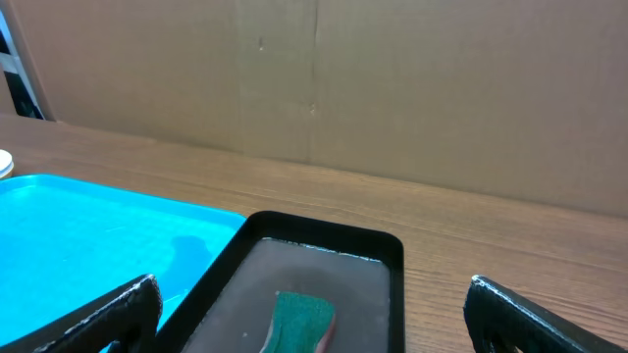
The surface at (340, 143) appears at a camera distance of 62 centimeters.
The vector from the surface at (340, 143) to the surface at (612, 190) has a length of 46 centimeters.
The range from the camera to the surface at (144, 181) is 55 centimeters.
As the crow flies, the surface at (147, 215) to the surface at (51, 290) is 15 centimeters.
